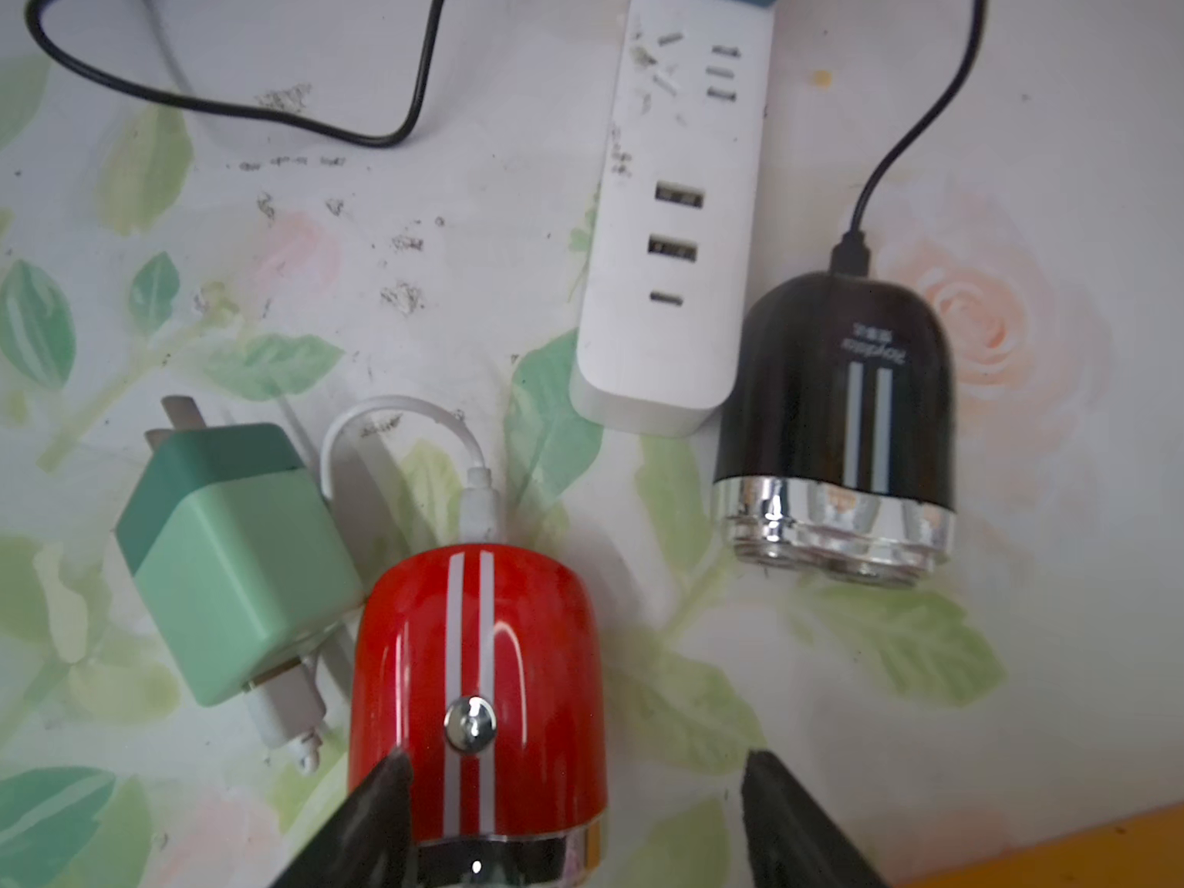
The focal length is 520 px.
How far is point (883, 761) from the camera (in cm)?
14.0
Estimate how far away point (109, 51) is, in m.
0.160
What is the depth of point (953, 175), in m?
0.168
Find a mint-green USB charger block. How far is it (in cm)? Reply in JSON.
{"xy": [227, 537], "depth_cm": 10.4}
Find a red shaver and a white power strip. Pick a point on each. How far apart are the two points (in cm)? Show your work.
Red shaver: pixel (475, 653), depth: about 10.1 cm
White power strip: pixel (670, 248), depth: about 13.3 cm
Gap in the image plane: about 9.7 cm
Depth gap = 13.3 - 10.1 = 3.2 cm
Straight-line distance = sqrt(gap in the image plane^2 + depth gap^2) = sqrt(9.7^2 + 3.2^2) = 10.2 cm
